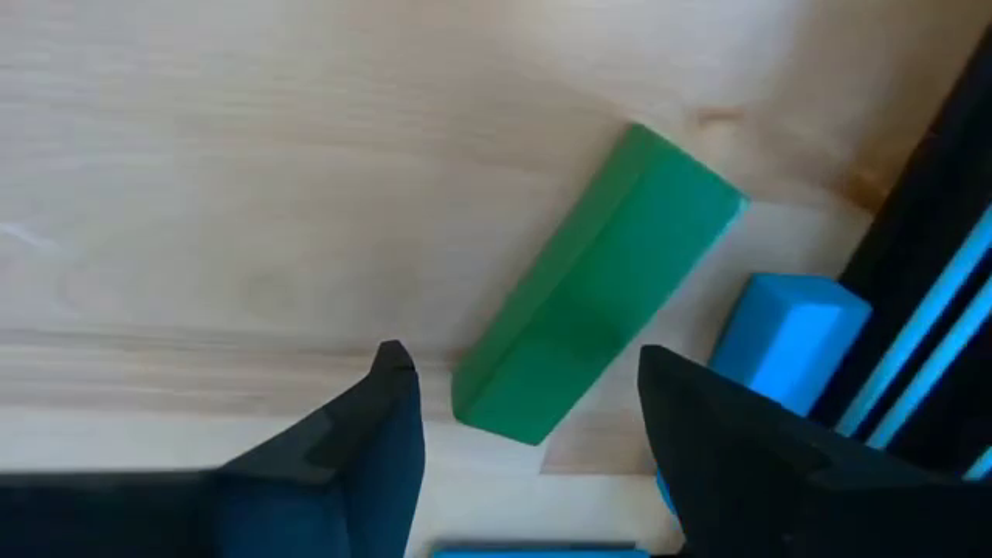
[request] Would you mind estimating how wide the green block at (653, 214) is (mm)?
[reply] 27
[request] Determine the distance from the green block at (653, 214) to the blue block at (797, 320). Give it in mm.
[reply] 46
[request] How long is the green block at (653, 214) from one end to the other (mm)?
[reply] 74
